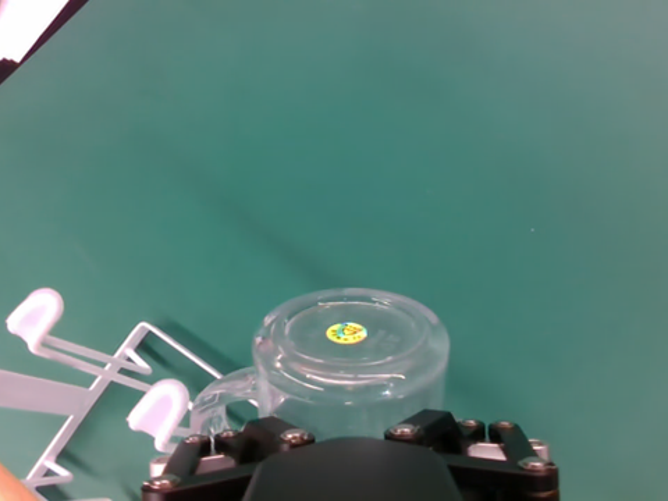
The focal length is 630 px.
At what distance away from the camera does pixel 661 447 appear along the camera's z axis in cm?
36.9

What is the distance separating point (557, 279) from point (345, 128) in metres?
0.187

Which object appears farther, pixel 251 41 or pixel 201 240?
pixel 251 41

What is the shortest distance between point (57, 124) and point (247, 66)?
159mm

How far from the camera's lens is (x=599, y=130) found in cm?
43.5

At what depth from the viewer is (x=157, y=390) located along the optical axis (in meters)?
0.260

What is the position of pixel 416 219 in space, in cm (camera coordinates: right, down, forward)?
(5.8, -2.2, 43.9)

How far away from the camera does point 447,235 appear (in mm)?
432

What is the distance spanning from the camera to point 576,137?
437mm

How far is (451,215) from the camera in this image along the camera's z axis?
436 millimetres

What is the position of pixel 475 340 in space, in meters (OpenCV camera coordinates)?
(0.092, 0.059, 0.407)

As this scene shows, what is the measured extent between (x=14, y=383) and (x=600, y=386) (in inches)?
13.47

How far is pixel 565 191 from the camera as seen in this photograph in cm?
42.6

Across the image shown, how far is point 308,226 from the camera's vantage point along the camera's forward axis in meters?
0.452

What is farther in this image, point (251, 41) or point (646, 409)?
point (251, 41)

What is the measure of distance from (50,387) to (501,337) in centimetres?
28.1

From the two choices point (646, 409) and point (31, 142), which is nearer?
point (646, 409)

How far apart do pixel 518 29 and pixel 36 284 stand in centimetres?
40.5

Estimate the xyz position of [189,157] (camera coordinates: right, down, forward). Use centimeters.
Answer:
(-11.0, -7.1, 48.5)

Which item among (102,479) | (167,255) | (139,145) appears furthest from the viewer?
(139,145)

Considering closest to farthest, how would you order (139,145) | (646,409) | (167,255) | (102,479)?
(646,409)
(102,479)
(167,255)
(139,145)

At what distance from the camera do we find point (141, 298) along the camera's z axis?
18.00 inches

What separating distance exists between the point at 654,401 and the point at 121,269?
0.371 metres
